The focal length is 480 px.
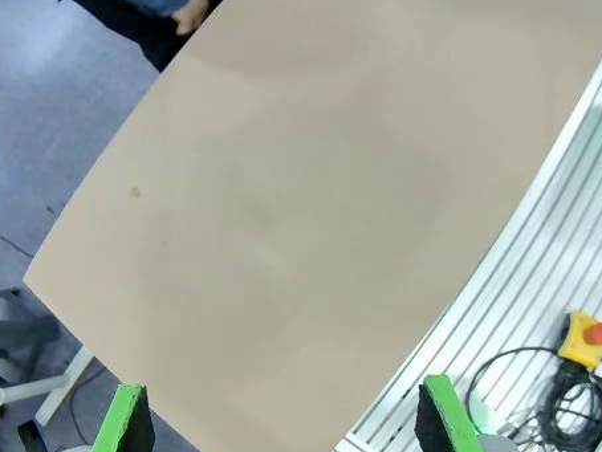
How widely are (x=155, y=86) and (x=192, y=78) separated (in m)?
0.07

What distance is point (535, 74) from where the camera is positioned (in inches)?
27.42

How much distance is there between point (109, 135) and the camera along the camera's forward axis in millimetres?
1785

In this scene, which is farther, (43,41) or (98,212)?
(43,41)

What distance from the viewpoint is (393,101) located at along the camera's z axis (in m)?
0.72

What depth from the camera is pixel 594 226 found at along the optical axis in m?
0.78

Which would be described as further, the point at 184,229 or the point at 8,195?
the point at 8,195

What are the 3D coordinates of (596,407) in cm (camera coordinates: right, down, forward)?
(55.2, 32.5, 73.0)

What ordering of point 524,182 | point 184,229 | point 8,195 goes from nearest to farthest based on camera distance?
point 524,182 < point 184,229 < point 8,195

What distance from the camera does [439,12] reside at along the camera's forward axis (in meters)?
0.73

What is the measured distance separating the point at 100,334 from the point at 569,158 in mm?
893

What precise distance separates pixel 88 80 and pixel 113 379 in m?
1.23

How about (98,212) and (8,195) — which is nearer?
(98,212)

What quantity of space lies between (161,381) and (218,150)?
14.82 inches

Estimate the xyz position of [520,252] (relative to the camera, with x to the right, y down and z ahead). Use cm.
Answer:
(38.9, 4.2, 79.3)

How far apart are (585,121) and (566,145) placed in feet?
0.23

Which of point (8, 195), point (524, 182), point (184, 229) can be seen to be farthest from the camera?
point (8, 195)

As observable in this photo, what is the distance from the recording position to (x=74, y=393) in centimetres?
165.6

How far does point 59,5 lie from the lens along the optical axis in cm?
193.8

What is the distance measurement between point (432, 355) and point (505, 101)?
0.44 meters

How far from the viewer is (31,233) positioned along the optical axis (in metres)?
1.78

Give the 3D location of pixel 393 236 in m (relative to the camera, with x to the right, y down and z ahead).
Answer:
(0.134, 0.015, 0.692)

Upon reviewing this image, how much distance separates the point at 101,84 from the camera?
71.94 inches
